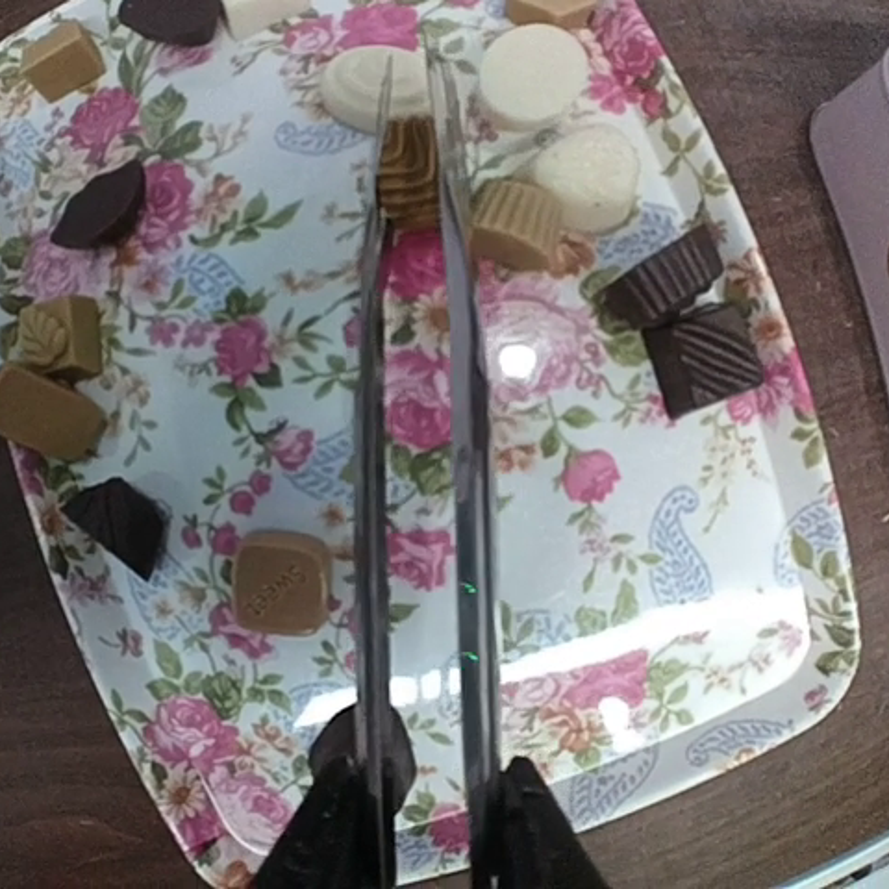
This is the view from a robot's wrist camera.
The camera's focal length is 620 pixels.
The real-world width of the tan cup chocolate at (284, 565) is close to 2.5 cm.
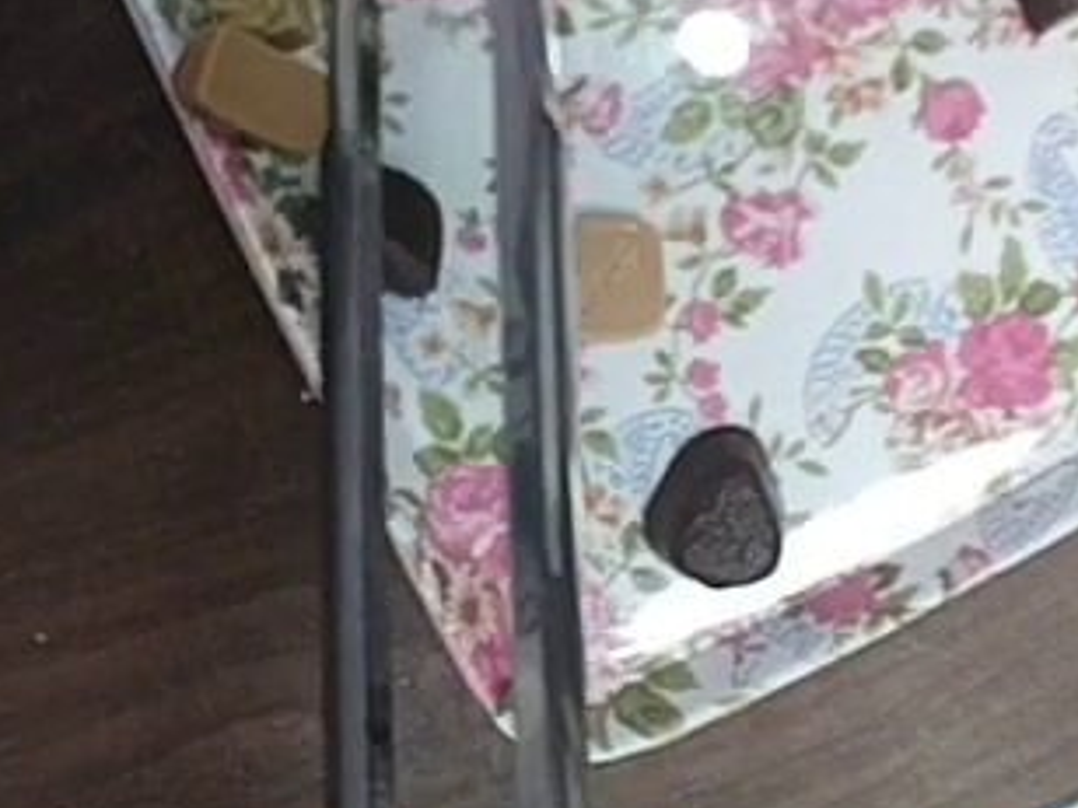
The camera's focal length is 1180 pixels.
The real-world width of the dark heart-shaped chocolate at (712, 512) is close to 2.8 cm.
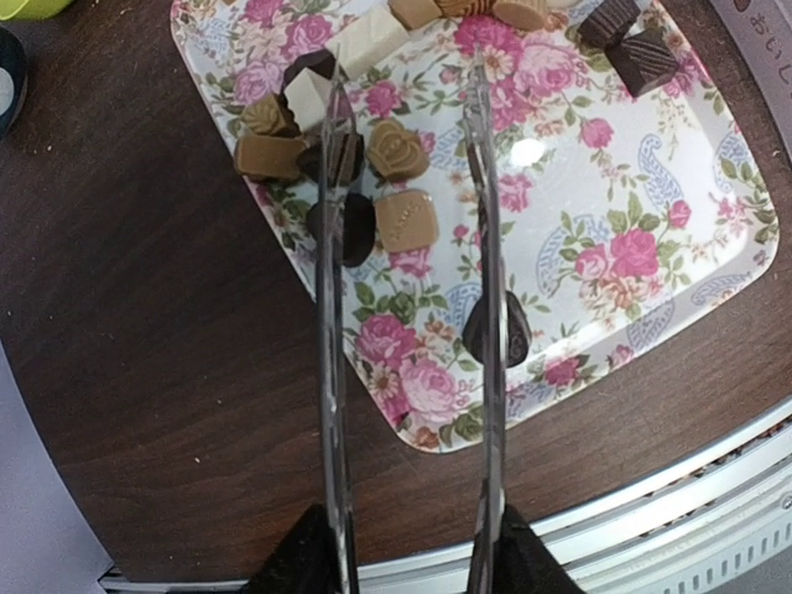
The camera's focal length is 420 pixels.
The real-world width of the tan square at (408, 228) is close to 2.5 cm.
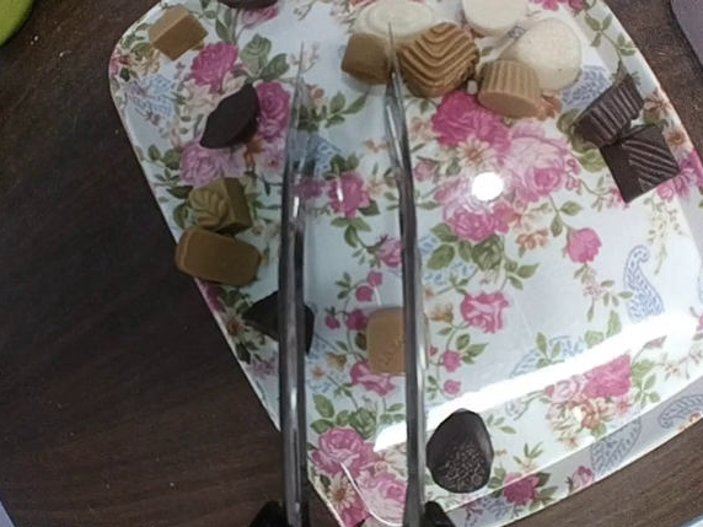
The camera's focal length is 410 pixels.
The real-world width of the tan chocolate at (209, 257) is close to 1.9 cm.
